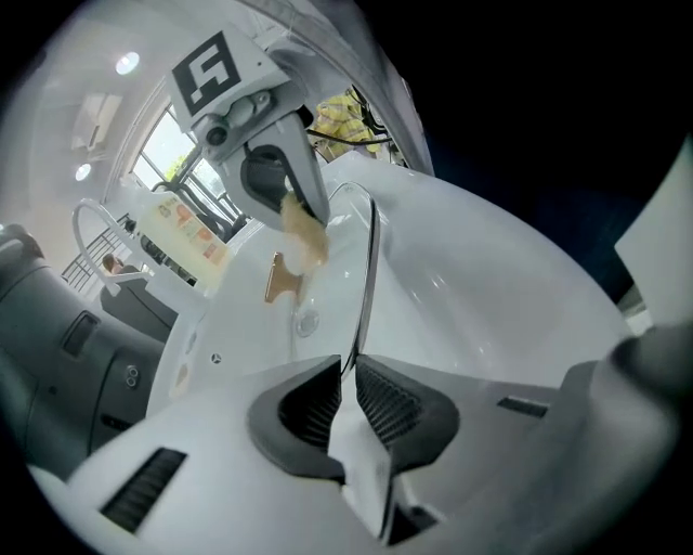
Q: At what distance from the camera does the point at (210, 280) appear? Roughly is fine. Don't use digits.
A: Three hundred eight millimetres.
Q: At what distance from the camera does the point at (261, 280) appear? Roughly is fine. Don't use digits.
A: Three hundred eighty-five millimetres.
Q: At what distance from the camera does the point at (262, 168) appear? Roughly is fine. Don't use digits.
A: One hundred thirty-two millimetres.
